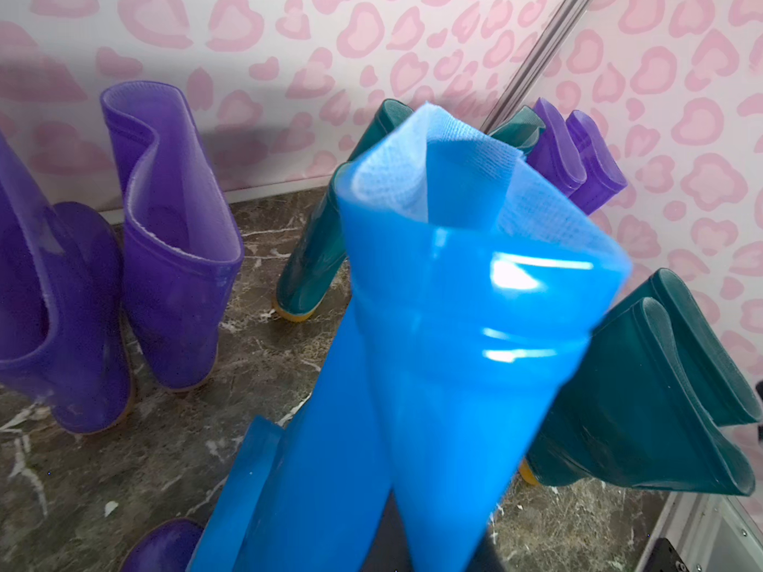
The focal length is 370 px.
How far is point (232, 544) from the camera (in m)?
0.29
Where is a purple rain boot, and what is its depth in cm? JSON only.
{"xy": [144, 108], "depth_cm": 25.8}
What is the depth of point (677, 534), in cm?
57.9
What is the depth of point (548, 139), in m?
0.52
